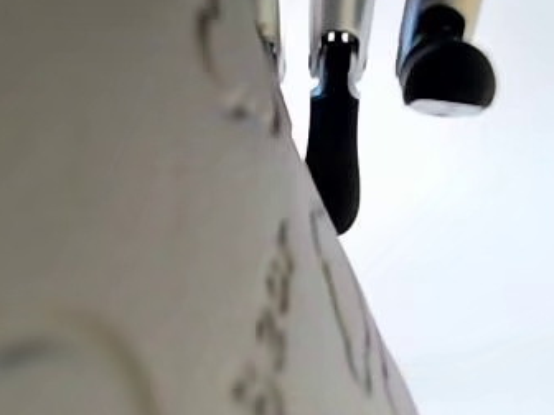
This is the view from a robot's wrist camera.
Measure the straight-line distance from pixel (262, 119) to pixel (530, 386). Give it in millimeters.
323 millimeters.

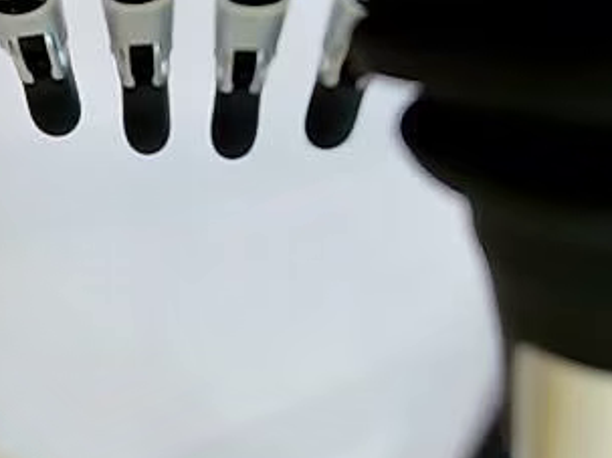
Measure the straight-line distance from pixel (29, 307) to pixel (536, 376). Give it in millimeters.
149 millimeters.

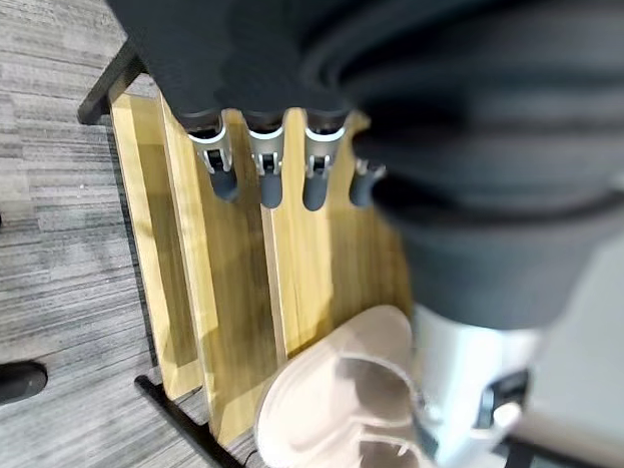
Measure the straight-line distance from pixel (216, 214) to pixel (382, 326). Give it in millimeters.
246 millimeters.

